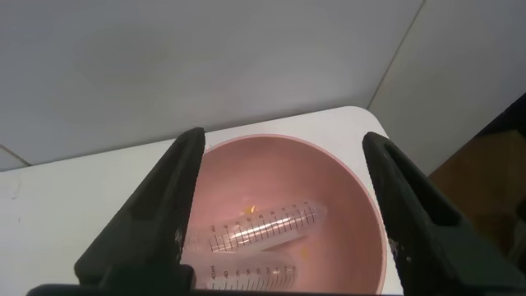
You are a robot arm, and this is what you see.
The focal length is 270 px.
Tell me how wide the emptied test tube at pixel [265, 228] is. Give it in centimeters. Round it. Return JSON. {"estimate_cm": 3}
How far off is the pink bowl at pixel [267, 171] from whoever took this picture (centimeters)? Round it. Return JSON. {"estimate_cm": 23}
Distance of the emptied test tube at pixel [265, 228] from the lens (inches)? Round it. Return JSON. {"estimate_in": 9}
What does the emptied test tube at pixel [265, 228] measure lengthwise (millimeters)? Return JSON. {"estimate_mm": 111}
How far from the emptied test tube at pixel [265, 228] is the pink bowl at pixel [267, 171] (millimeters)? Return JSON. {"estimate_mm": 48}
